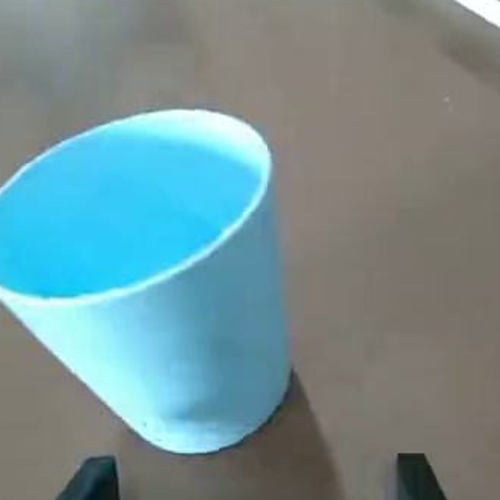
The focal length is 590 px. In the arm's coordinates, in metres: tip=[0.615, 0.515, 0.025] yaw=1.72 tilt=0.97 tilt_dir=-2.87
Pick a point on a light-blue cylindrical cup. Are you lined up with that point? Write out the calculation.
Light-blue cylindrical cup: at (163, 290)
Spot straight below the gripper: (274, 497)
Offset right in the image ≈ -0.007 m
Offset up in the image ≈ 0.006 m
Image right, in the arm's axes = (cos(yaw), sin(yaw)) = (cos(1.72), sin(1.72)) = (-0.149, 0.989)
Image up, in the arm's axes = (-sin(yaw), cos(yaw)) = (-0.989, -0.149)
Move = offset right × image right + offset up × image up = -0.007 × (-0.149, 0.989) + 0.006 × (-0.989, -0.149) = (-0.005, -0.008) m
Goal = tip + move = (0.615, 0.515) + (-0.005, -0.008) = (0.610, 0.507) m
Distance to move = √((-0.005)² + (-0.008)²) = 0.009 m
Lined up (within 0.02 m)? 0.009 < 0.02, so yes
